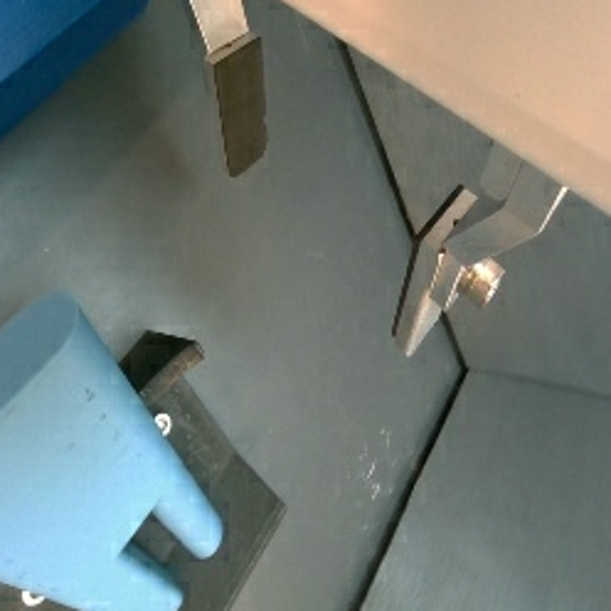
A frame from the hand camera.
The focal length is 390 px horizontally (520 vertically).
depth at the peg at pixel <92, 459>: 11cm.
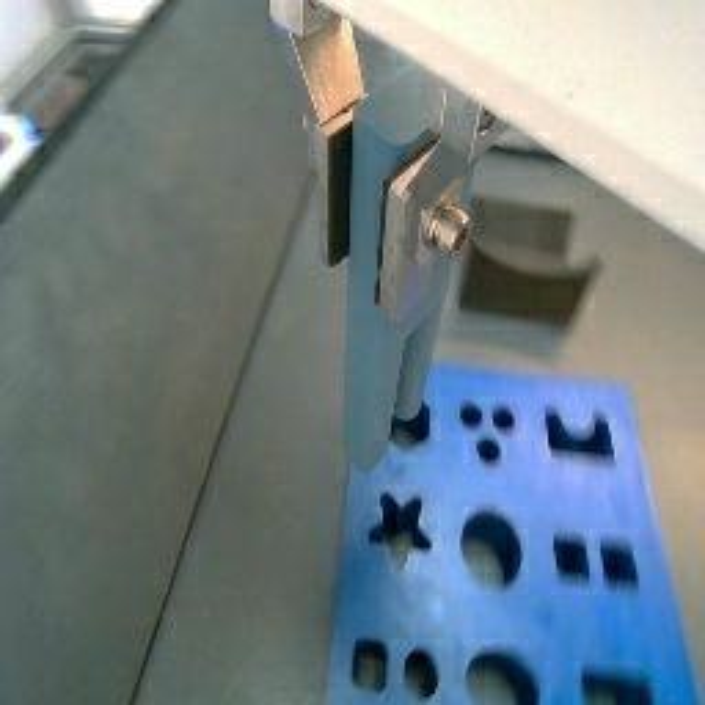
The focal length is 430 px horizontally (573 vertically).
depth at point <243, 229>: 47cm.
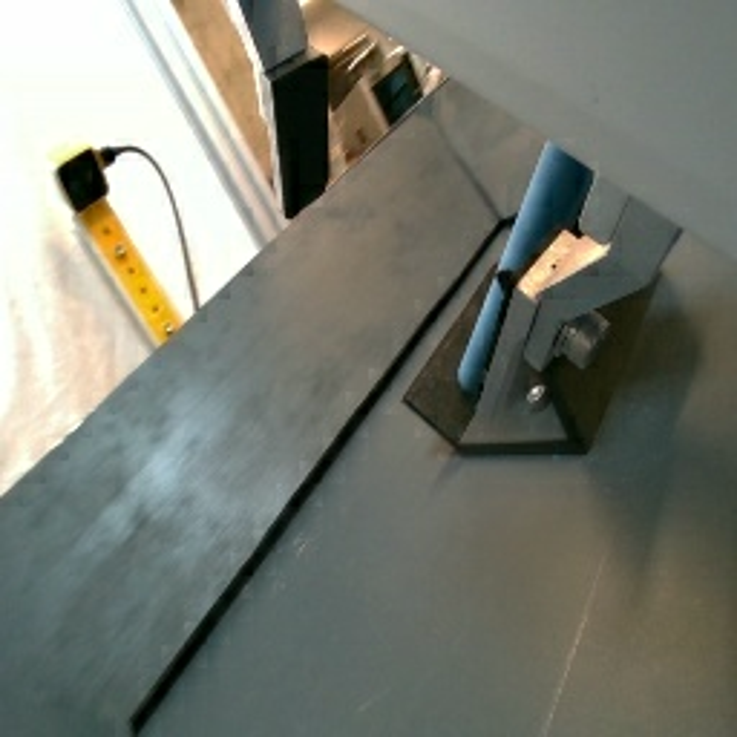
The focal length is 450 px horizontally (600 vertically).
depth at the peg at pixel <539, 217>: 19cm.
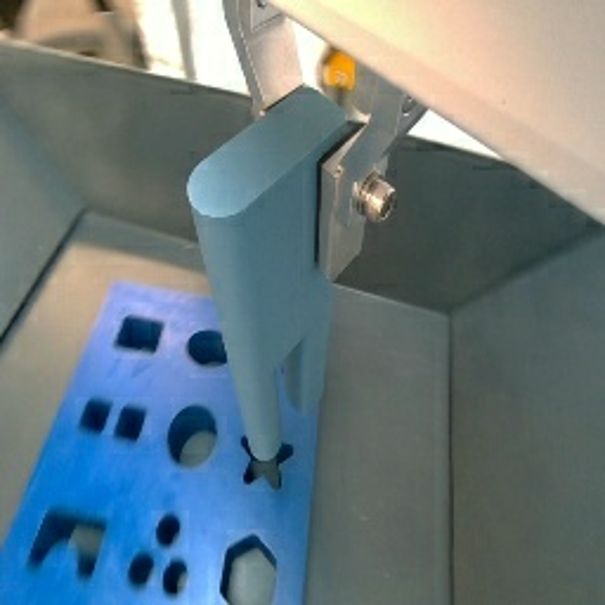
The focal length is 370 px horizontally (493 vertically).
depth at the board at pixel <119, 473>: 30cm.
